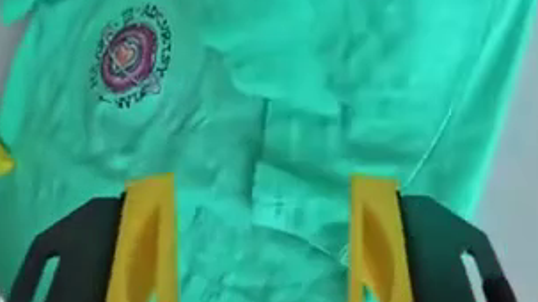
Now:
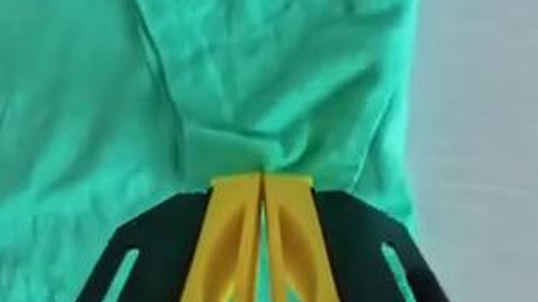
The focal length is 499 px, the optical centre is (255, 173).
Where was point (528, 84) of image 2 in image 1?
out of view
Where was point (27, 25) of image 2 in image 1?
[246, 63]
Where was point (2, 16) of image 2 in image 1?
[226, 47]
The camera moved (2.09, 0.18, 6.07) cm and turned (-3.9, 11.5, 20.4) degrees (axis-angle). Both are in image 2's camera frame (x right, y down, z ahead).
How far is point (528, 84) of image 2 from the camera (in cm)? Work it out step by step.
In image 1: out of view, so can't triangulate
Estimated depth ≈ 15.1 cm
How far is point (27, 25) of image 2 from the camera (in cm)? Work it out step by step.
In image 1: (246, 63)
Lens distortion: too large to triangulate
Estimated depth ≈ 21.8 cm
